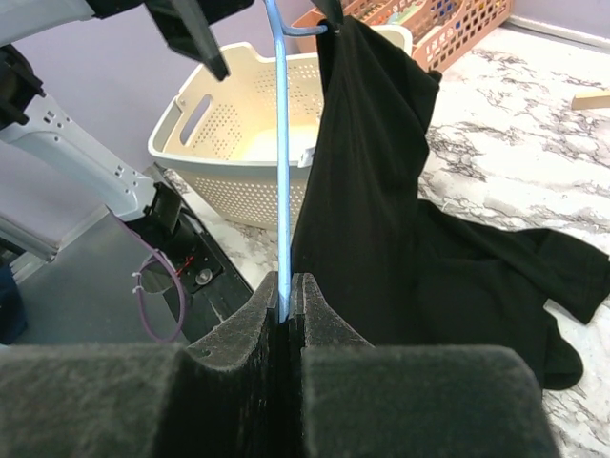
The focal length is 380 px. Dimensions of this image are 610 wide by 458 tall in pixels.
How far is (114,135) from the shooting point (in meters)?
0.782

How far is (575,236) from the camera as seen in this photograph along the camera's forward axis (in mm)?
487

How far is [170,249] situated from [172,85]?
37.8 centimetres

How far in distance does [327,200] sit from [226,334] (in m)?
0.121

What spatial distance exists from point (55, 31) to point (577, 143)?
85.8cm

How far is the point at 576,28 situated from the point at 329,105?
2.401ft

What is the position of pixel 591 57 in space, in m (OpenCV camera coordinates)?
(0.487, -0.296, 0.635)

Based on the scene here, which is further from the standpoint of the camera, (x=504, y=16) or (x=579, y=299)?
(x=504, y=16)

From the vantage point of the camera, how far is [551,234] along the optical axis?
1.585 feet

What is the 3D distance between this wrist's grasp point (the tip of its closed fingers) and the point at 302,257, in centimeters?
2.6

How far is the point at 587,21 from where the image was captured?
2.166 ft

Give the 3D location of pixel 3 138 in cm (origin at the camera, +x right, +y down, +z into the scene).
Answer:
(-34.2, -10.3, 41.7)

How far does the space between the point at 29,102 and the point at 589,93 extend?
76.4cm

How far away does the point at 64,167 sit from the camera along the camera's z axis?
46.8cm

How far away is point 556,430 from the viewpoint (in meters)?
0.389

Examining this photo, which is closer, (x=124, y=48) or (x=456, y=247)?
(x=456, y=247)

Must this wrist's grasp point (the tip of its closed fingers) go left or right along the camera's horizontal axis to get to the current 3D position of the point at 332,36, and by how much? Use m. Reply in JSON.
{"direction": "right", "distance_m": 0.022}

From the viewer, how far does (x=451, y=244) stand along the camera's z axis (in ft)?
1.732

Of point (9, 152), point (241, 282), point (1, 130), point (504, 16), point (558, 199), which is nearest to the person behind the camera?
point (1, 130)

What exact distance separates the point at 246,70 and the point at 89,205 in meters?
0.473

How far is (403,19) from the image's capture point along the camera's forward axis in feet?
2.403

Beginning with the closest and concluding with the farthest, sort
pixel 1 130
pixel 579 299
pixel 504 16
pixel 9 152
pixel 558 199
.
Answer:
pixel 1 130
pixel 579 299
pixel 558 199
pixel 9 152
pixel 504 16

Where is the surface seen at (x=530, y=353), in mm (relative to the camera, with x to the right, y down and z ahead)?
(254, 139, 421)

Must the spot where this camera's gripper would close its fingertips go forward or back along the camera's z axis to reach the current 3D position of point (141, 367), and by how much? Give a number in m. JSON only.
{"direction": "back", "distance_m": 0.116}

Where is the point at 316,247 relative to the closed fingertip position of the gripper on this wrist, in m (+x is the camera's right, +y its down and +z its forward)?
(0.012, -0.010, 0.035)

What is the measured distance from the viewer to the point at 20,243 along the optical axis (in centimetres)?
77.0
